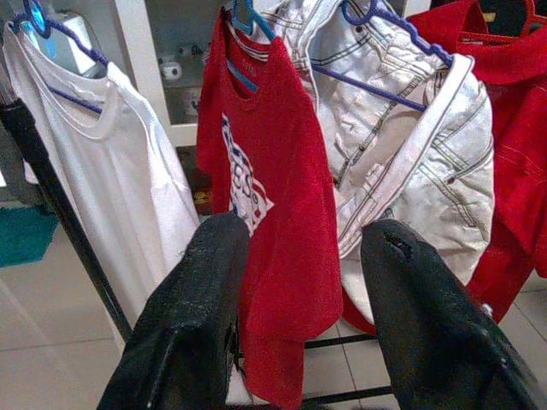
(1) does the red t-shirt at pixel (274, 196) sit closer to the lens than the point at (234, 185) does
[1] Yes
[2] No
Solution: 1
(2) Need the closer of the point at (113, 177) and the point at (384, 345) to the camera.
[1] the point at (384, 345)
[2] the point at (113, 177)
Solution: 1
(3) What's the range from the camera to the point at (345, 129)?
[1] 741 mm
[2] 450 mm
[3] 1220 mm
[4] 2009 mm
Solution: 2
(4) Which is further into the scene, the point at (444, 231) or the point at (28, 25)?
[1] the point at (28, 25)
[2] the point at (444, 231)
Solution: 2
